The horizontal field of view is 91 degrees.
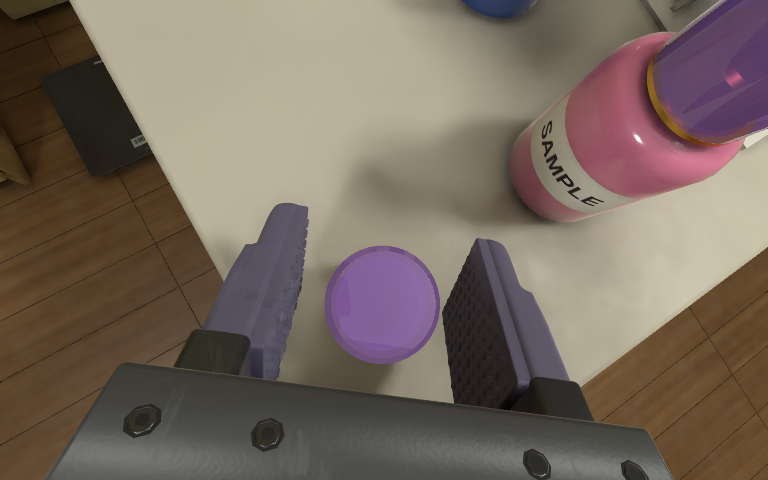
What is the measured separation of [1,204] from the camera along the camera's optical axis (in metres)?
0.911

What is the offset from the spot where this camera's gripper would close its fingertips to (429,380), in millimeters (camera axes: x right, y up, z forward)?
(20, -51, 30)

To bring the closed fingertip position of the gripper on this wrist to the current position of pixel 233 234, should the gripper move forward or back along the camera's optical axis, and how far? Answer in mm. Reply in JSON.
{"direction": "forward", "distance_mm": 28}

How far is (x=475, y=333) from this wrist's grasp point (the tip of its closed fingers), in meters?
0.039

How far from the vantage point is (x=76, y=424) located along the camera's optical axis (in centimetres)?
86.1

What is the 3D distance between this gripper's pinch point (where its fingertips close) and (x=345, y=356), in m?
0.051

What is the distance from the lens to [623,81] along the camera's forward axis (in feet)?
0.379

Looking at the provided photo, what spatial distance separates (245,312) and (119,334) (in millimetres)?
1040

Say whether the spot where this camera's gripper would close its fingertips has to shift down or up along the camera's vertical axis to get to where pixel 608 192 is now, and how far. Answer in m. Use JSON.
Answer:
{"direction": "up", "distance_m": 0.026}

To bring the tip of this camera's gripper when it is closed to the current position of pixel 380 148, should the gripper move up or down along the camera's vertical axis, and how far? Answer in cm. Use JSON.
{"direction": "up", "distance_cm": 5.1}

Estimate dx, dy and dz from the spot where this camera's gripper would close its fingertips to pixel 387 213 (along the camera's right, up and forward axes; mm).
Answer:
(2, 20, 39)

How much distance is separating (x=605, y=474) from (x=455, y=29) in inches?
7.56

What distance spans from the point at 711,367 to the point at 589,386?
1.291ft

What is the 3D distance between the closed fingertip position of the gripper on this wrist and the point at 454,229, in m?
0.055

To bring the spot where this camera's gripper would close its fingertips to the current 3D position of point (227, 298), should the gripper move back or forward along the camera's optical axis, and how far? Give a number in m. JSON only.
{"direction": "back", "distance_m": 0.049}

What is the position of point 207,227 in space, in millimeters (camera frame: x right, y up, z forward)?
(-74, 5, 158)

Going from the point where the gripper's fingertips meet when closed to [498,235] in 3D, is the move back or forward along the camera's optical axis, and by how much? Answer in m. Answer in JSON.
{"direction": "forward", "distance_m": 0.044}

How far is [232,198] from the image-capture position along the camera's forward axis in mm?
161

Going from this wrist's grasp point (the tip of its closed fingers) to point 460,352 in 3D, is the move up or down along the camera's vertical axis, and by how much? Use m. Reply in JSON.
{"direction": "down", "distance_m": 0.026}

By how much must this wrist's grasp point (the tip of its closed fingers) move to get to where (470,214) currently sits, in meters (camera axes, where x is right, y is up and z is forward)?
(0.041, 0.020, 0.044)
